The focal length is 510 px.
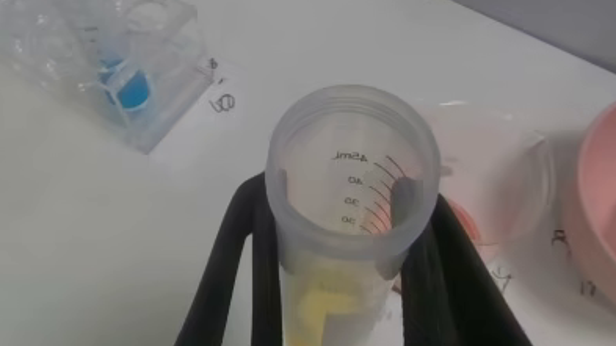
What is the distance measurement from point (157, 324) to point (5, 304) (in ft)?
0.333

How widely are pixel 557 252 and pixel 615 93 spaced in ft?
0.496

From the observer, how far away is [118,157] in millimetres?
371

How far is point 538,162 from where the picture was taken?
0.372 m

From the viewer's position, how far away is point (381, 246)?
9.3 cm

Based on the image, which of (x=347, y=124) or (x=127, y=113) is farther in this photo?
(x=127, y=113)

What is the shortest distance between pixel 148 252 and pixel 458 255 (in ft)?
0.912

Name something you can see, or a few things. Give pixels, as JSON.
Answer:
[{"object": "tube", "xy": [345, 196]}, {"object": "beaker", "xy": [510, 165]}]

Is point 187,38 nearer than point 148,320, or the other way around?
point 148,320

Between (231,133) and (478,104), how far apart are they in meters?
0.190

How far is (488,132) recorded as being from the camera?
385mm

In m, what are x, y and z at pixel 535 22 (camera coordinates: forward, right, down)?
(0.421, 0.181, -0.119)

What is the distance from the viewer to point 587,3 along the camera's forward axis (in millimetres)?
385

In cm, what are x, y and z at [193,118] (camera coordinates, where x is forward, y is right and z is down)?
(38.8, -8.7, -4.1)

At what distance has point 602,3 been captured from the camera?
37.9cm

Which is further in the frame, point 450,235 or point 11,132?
point 11,132

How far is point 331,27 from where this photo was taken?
0.435 m

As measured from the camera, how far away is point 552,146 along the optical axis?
1.245 feet
